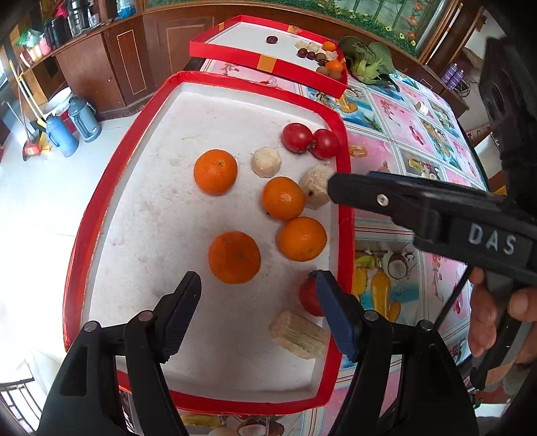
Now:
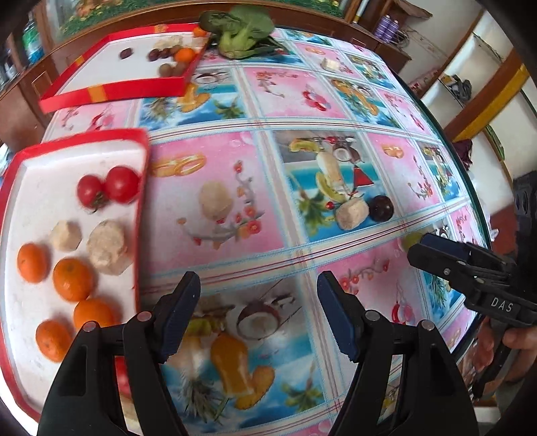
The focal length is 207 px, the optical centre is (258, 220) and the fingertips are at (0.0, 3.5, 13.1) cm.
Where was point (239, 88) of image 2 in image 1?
[373, 108]
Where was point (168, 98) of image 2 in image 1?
[328, 96]
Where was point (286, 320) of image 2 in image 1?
[409, 270]
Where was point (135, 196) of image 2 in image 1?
[332, 156]
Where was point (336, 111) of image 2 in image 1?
[428, 146]
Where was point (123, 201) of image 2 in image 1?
[325, 156]
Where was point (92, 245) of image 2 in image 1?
[317, 176]
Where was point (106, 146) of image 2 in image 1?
[294, 109]
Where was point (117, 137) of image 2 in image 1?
[309, 107]
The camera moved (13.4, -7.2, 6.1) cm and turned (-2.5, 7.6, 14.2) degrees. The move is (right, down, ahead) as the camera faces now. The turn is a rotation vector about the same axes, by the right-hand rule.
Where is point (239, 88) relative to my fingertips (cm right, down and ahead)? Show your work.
Same point in image 1: (373, 108)
Lens distortion: too large to triangulate
Depth by eye: about 23.5 cm
Right of the camera: about -2.6 cm
Down from the camera: about -17.6 cm
From the fingertips = (right, down, depth) - fingertips = (-2.6, -17.6, 23.5) - (0.0, 3.5, 13.1) = (-2.6, -21.1, 10.4) cm
Between the fingers? no
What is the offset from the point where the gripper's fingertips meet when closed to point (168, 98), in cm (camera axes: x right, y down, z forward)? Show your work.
Same point in image 1: (328, 96)
Lens distortion: too large to triangulate
Depth by eye: about 20.9 cm
Right of the camera: about -11.2 cm
Down from the camera: about -15.2 cm
From the fingertips = (right, down, depth) - fingertips = (-11.2, -15.2, 20.9) - (0.0, 3.5, 13.1) = (-11.2, -18.7, 7.8) cm
Between the fingers? no
